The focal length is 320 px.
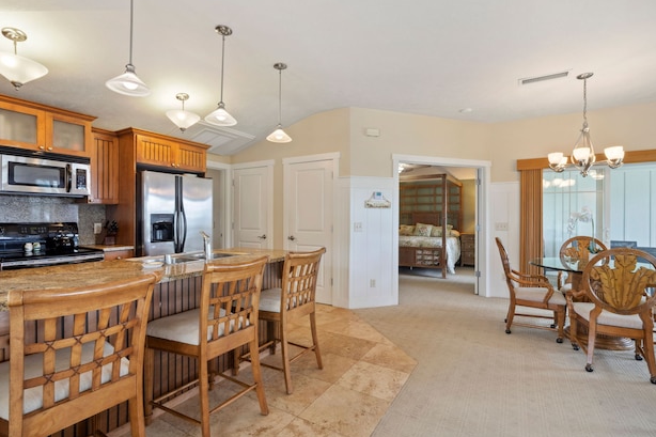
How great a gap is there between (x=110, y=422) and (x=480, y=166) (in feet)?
16.9

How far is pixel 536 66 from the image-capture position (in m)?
3.25

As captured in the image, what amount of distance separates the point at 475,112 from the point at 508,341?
304cm

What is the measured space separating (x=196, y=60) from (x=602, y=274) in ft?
13.2

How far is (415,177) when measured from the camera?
7.75 meters

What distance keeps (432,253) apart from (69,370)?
6373mm

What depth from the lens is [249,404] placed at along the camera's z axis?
209 centimetres

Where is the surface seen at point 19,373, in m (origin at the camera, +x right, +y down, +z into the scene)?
(-0.92, 0.46, 0.96)

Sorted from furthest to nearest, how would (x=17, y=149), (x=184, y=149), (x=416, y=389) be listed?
1. (x=184, y=149)
2. (x=17, y=149)
3. (x=416, y=389)

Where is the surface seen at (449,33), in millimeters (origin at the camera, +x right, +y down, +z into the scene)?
(1009, -1538, 2687)

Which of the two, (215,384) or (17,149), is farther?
(17,149)

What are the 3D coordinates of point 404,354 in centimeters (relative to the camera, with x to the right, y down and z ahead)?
(68, 121, 289)

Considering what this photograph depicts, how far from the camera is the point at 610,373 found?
254cm

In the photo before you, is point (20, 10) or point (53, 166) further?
point (53, 166)

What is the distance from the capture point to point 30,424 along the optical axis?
39.4 inches

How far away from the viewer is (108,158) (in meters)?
3.79

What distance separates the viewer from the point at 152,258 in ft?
8.24

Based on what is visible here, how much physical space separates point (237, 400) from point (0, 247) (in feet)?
9.58

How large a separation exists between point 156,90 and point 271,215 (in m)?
2.23

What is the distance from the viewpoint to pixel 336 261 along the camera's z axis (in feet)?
14.5

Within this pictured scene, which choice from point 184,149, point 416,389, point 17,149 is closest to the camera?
point 416,389

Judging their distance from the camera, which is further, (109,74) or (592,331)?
(109,74)

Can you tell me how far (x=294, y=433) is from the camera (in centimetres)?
182
